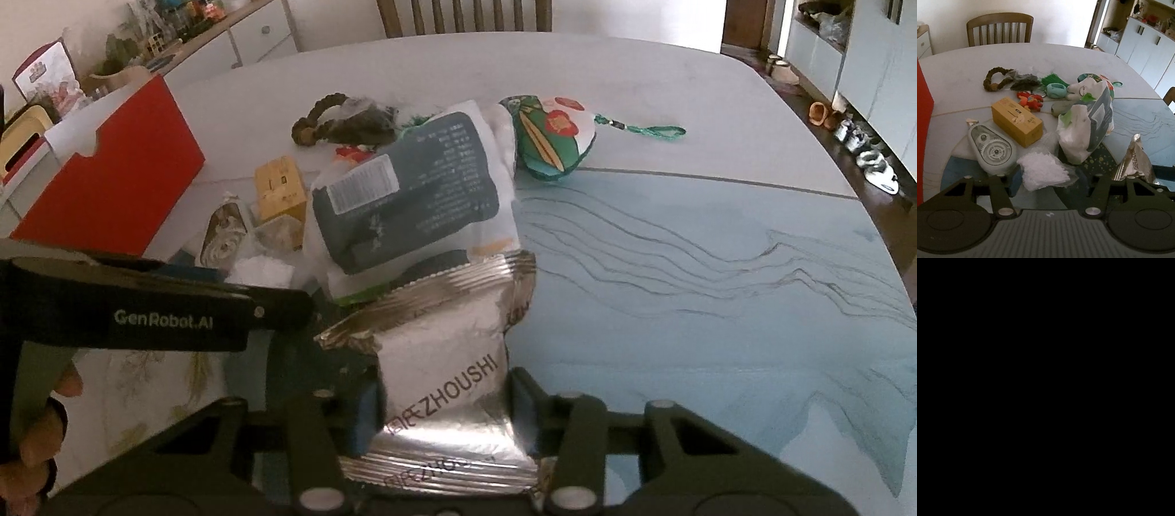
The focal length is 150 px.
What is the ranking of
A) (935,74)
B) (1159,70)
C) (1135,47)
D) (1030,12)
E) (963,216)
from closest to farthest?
(963,216)
(935,74)
(1030,12)
(1159,70)
(1135,47)

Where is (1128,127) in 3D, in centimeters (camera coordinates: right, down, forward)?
(15.6, -0.3, 24.9)

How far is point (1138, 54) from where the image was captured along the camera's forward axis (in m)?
1.685

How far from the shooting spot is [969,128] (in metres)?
0.198

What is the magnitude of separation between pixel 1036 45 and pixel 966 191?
459 mm

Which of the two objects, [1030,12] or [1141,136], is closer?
[1141,136]

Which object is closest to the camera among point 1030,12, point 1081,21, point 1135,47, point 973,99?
point 973,99

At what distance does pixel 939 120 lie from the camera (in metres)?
0.201

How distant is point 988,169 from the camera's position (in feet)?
0.511

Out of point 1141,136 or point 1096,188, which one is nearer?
point 1096,188

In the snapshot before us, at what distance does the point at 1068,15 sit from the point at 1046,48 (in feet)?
2.698

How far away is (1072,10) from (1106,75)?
36.38 inches

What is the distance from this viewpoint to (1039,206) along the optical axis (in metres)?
0.150

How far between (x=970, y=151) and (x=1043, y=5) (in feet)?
3.639

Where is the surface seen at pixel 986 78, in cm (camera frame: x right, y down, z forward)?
(-11.7, -10.1, 26.6)

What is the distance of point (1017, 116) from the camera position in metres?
0.185

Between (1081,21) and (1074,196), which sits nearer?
(1074,196)

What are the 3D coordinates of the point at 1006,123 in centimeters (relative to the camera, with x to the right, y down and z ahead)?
(-5.1, -0.7, 18.7)

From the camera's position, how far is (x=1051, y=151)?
196 millimetres

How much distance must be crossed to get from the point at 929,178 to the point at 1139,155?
10.27 inches

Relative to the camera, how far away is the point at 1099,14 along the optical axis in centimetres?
210.4

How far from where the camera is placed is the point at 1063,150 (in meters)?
0.184

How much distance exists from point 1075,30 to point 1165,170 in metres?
1.247
